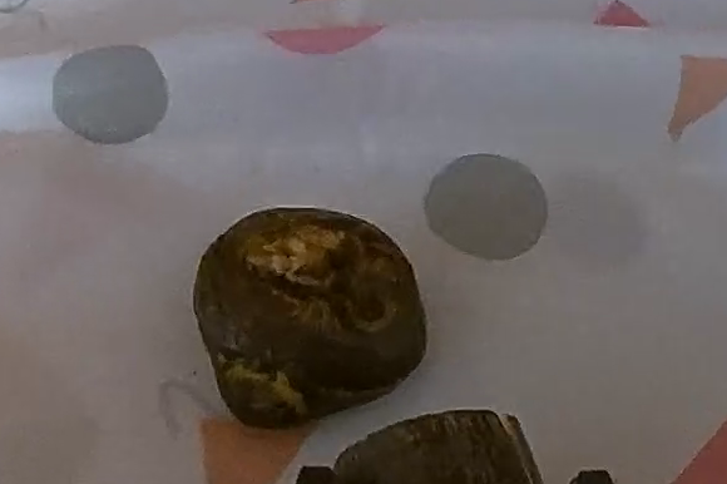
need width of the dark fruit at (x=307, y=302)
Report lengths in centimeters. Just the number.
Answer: 4.3
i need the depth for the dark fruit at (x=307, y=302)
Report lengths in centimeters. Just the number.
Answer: 14.1
